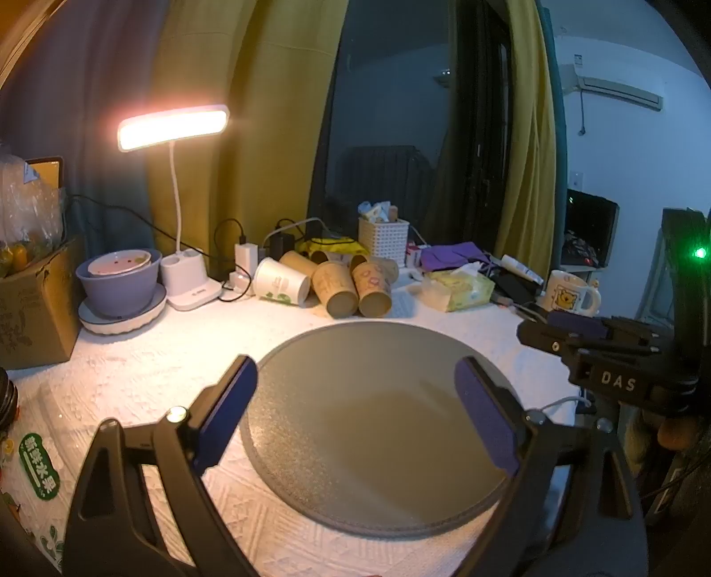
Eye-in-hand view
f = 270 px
Input: From the camera's point of view, which is nearer: the round grey mat near (377,425) or the point at (204,308)?
Output: The nearer one is the round grey mat near (377,425).
Input: Looking at this photo, would you say the point at (205,261) is nearer to the camera than the point at (344,422)?
Output: nope
Input: I'm trying to figure out how much farther back the point at (294,218) is than the point at (125,336). Any idea?
Output: I'd say 28.7 cm.
Input: Distance between the point at (344,422) and the round grey mat near (377,425) please
Output: Around 3.2 cm.
Input: camera to the point at (574,248) distance pls
Output: Somewhere near 125.4 cm.
Input: How far does the point at (349,195) lie from the point of view of this shot?
Output: It's 76.5 cm away.
